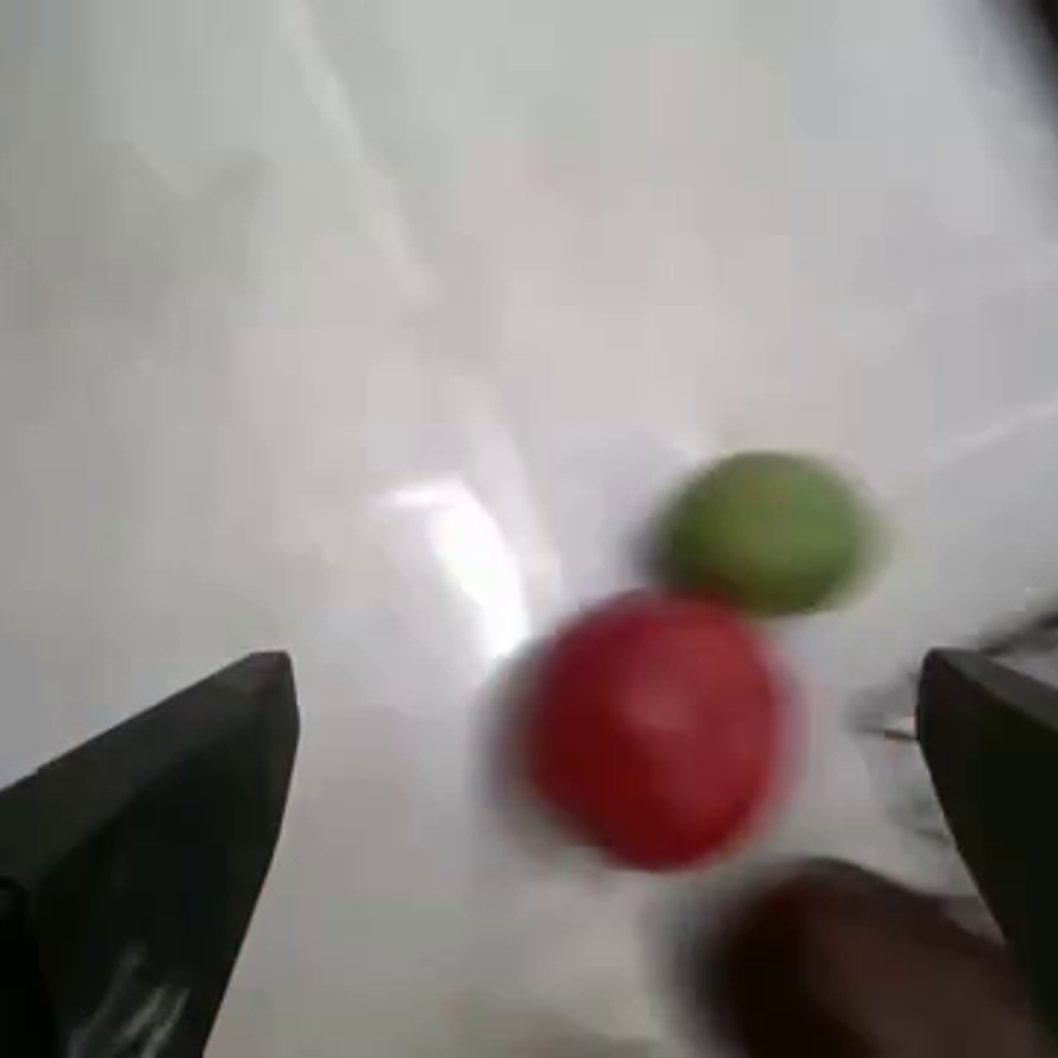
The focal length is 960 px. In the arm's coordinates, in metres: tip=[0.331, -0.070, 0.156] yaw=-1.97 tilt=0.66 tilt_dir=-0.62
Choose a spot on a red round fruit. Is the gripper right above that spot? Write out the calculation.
Red round fruit: pixel (653, 730)
Where the gripper would land: (464, 761)
Offset right in the image ≈ 0.034 m
Offset up in the image ≈ 0.004 m
Image right, in the arm's axes = (cos(yaw), sin(yaw)) = (cos(-1.97), sin(-1.97)) = (-0.389, -0.921)
Image up, in the arm's axes = (-sin(yaw), cos(yaw)) = (0.921, -0.389)
Move = offset right * image right + offset up * image up = 0.034 * (-0.389, -0.921) + 0.004 * (0.921, -0.389) = (-0.010, -0.033) m
New position = tip + move = (0.331, -0.070) + (-0.010, -0.033) = (0.321, -0.103) m
Length of the move = sqrt((-0.010)^2 + (-0.033)^2) = 0.034 m
Lined up (within 0.02 m)? 0.034 >= 0.02, so no
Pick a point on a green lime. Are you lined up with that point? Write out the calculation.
Green lime: pixel (765, 530)
Where the gripper would land: (464, 761)
Offset right in the image ≈ 0.071 m
Offset up in the image ≈ 0.055 m
Image right, in the arm's axes = (cos(yaw), sin(yaw)) = (cos(-1.97), sin(-1.97)) = (-0.389, -0.921)
Image up, in the arm's axes = (-sin(yaw), cos(yaw)) = (0.921, -0.389)
Move = offset right * image right + offset up * image up = 0.071 * (-0.389, -0.921) + 0.055 * (0.921, -0.389) = (0.023, -0.087) m
New position = tip + move = (0.331, -0.070) + (0.023, -0.087) = (0.354, -0.157) m
Length of the move = sqrt(0.023^2 + (-0.087)^2) = 0.090 m
Lined up (within 0.02 m)? 0.090 >= 0.02, so no
